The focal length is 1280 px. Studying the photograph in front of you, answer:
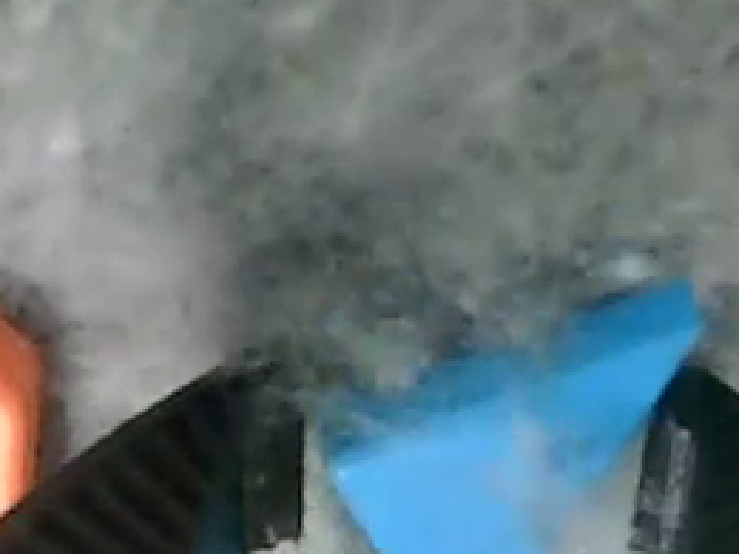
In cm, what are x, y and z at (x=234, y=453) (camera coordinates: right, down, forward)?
(-1.2, 1.5, 11.4)

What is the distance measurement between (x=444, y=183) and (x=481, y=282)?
11 millimetres

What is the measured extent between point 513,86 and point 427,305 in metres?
0.023

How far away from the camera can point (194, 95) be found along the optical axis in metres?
0.102

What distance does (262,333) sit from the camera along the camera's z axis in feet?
0.381

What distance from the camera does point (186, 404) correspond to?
11.6cm

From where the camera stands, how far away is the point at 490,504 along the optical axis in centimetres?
12.2

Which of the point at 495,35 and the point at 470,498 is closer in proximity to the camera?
the point at 495,35

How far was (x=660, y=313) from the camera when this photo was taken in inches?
4.42

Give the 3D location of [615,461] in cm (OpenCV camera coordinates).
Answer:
(2.3, 1.8, 12.3)

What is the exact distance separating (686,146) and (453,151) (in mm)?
19

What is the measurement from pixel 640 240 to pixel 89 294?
4.8cm

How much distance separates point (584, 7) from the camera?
9.7 centimetres

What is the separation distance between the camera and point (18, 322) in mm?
116

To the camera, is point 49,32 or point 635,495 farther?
point 635,495

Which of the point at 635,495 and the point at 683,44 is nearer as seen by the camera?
the point at 683,44

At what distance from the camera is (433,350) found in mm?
117

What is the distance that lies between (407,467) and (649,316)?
2.6 cm

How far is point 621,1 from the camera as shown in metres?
0.097

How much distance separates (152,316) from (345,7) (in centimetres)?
3.5

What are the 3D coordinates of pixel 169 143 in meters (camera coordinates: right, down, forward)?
(-0.016, -0.011, 0.105)
